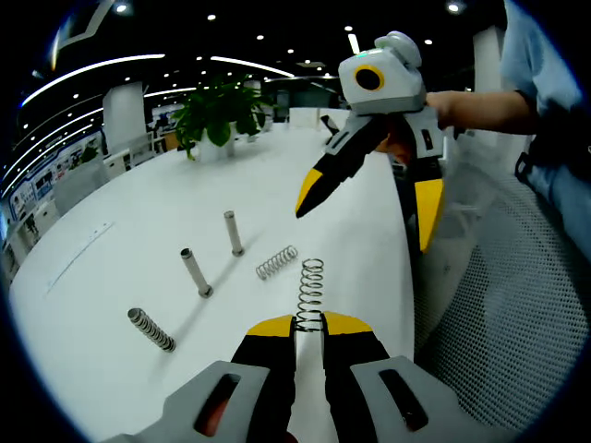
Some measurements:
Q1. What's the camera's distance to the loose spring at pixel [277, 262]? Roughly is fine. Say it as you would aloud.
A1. Twenty-three centimetres

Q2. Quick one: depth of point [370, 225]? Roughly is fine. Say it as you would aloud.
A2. Twenty-nine centimetres

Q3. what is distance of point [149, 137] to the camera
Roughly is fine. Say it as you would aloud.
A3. One hundred ninety-nine centimetres

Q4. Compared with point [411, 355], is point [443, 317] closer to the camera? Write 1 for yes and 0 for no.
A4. 0

